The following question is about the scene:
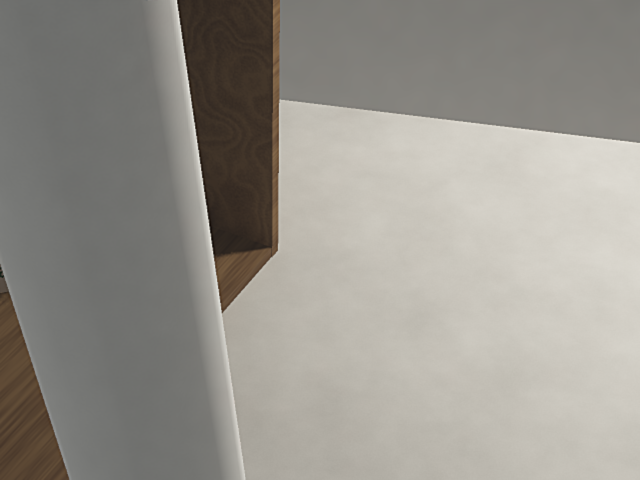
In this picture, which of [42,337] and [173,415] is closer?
[42,337]

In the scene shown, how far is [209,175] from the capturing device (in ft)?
3.477

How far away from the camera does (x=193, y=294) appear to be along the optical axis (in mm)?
348

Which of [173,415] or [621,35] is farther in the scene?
[621,35]

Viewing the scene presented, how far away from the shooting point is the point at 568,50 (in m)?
2.693

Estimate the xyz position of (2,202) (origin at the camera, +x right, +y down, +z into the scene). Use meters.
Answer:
(-0.070, -0.008, 0.311)

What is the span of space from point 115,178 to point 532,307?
76.6 centimetres

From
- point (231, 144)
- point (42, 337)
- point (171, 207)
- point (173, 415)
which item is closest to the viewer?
point (171, 207)

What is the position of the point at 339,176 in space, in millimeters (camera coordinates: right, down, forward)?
(16, -52, 1161)

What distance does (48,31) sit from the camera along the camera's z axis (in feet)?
0.881

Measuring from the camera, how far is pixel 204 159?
3.454ft

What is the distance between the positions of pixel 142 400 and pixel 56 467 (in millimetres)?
553

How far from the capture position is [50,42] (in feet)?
0.888

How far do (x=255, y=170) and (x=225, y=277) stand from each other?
82mm

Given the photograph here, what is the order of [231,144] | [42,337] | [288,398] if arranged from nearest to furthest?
[42,337], [288,398], [231,144]

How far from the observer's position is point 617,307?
1.040 metres

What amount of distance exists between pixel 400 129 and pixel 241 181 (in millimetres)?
219

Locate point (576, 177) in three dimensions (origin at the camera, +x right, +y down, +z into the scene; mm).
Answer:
(212, -52, 1168)

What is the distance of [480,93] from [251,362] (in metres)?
1.654

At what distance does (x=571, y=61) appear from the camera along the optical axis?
266.1 centimetres

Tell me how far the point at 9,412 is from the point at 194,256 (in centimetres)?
62.2

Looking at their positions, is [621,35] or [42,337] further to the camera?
[621,35]

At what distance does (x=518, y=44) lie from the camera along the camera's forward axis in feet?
8.877
